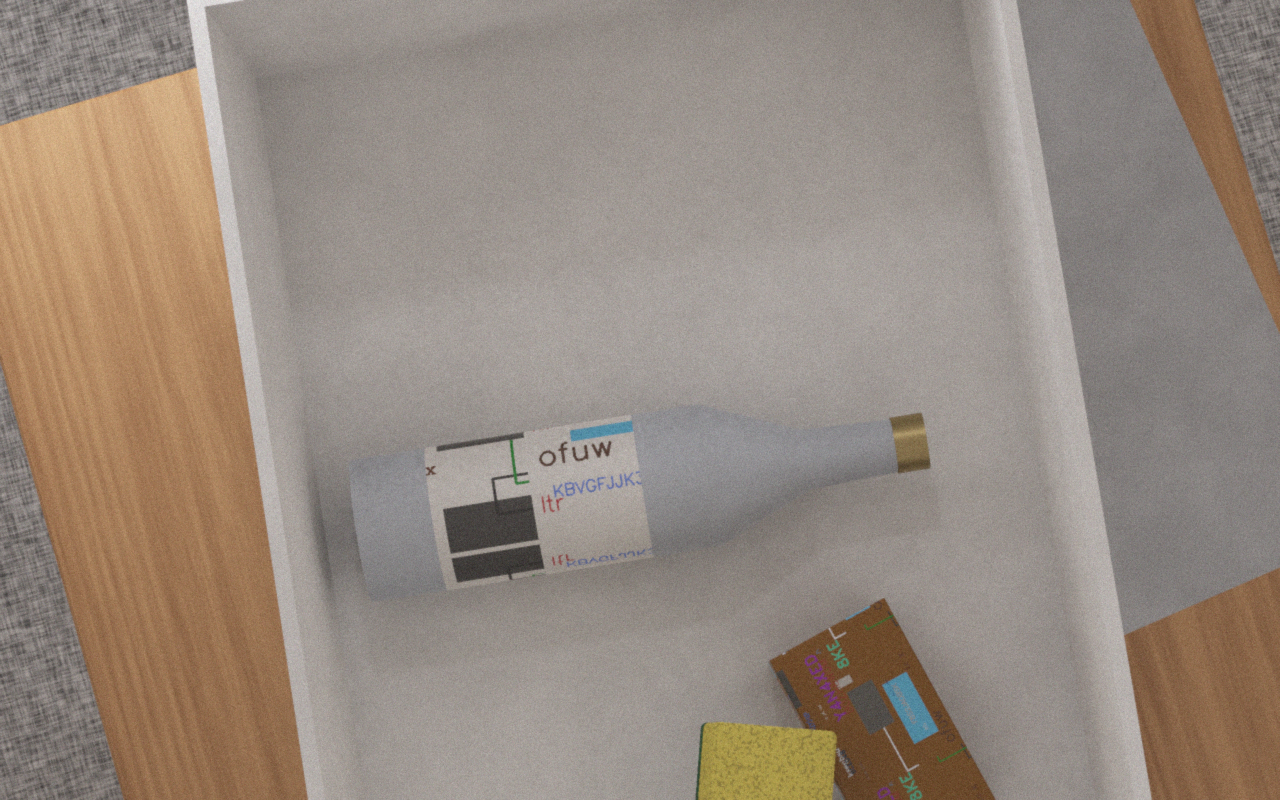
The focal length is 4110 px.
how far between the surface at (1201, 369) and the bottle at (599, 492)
approximately 0.34 meters
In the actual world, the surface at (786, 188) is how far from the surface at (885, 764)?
approximately 0.32 meters
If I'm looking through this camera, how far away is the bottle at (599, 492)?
approximately 2.13 meters
